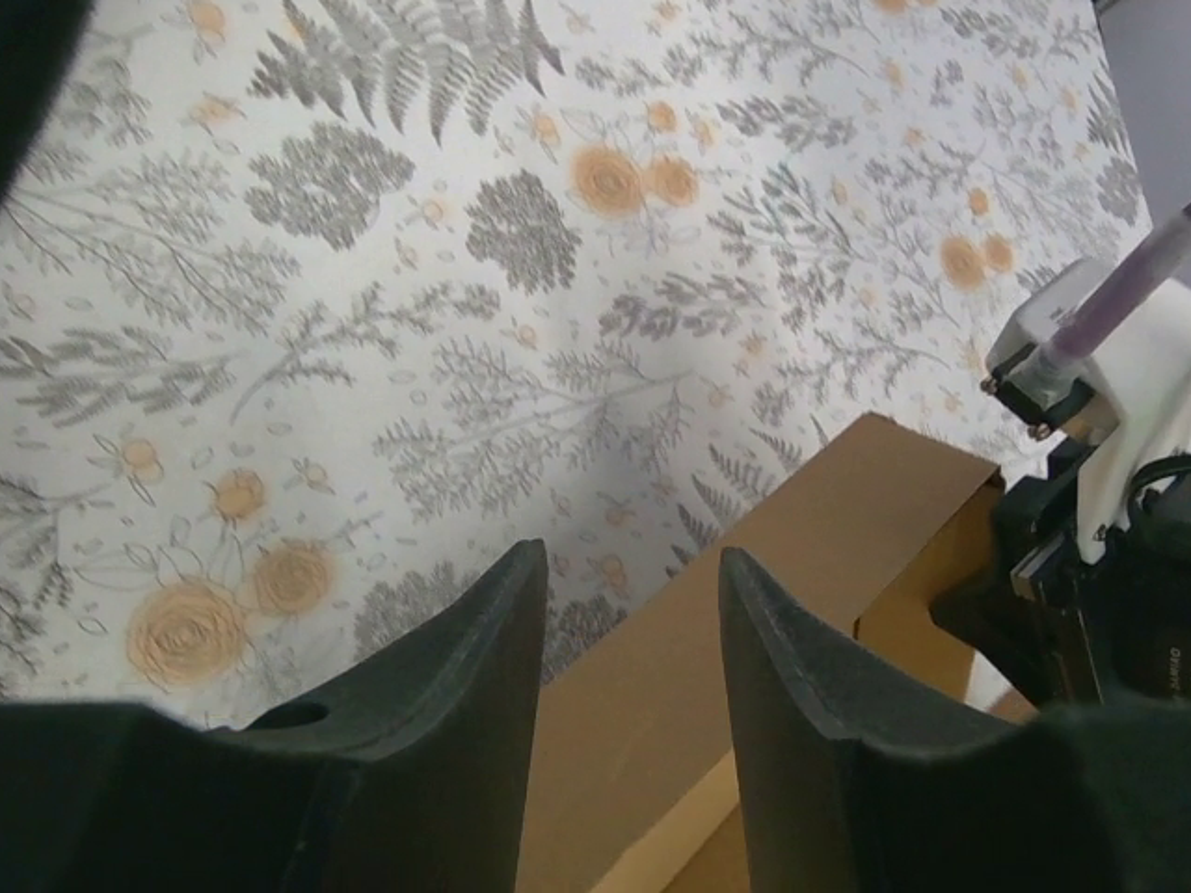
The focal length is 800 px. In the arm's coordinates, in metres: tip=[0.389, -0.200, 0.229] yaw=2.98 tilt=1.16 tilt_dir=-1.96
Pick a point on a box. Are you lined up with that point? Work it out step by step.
Box: at (866, 534)
Where the gripper would land if lowered straight down: (401, 603)
Gap right in the image ≈ 0.129 m
Gap up in the image ≈ 0.021 m
Image right, in the arm's axes = (cos(yaw), sin(yaw)) = (cos(2.98), sin(2.98)) = (-0.987, 0.161)
Image up, in the arm's axes = (-sin(yaw), cos(yaw)) = (-0.161, -0.987)
Move = gap right × image right + gap up × image up = 0.129 × (-0.987, 0.161) + 0.021 × (-0.161, -0.987) = (-0.131, 0.000) m
Target = tip + move = (0.389, -0.200) + (-0.131, 0.000) = (0.258, -0.200) m
Distance to move = √((-0.131)² + 0.000²) = 0.131 m
Lined up (within 0.02 m)? 0.131 ≥ 0.02, so no
